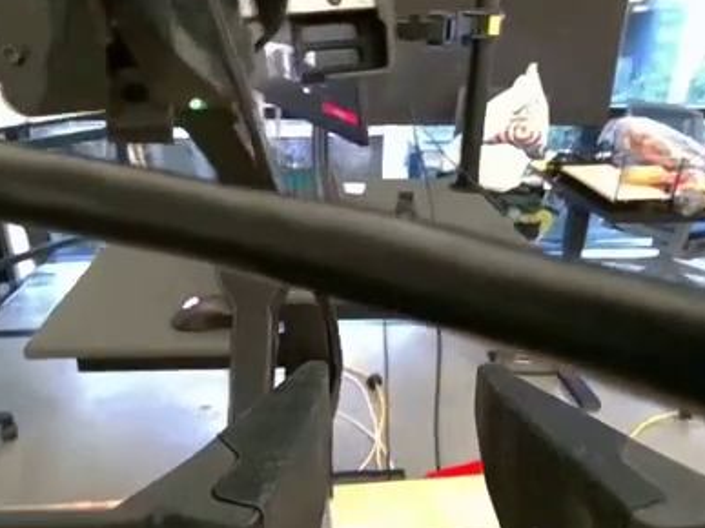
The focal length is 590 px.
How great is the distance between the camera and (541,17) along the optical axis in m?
3.046

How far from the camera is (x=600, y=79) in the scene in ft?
10.422

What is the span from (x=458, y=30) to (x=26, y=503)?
5.730ft

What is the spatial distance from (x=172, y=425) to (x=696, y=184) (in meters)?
1.988

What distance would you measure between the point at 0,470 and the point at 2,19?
2.099 m

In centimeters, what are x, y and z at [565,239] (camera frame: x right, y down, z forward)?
(97.1, -11.0, 268.1)

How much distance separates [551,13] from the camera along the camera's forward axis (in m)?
3.047

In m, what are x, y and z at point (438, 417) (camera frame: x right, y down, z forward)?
(0.325, 0.585, 2.207)

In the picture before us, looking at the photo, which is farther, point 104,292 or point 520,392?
point 104,292

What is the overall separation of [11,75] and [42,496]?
1.946m

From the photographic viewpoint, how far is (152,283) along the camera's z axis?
3.280ft

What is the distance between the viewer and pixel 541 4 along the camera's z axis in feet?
9.926

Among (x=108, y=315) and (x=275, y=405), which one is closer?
(x=275, y=405)

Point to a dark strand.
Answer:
(332, 330)

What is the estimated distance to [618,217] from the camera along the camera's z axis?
1.928m

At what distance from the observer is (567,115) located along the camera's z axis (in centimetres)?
322.6

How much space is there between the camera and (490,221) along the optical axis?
1.105 meters

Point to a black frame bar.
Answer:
(487,303)

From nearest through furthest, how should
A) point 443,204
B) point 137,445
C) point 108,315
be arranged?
1. point 108,315
2. point 443,204
3. point 137,445
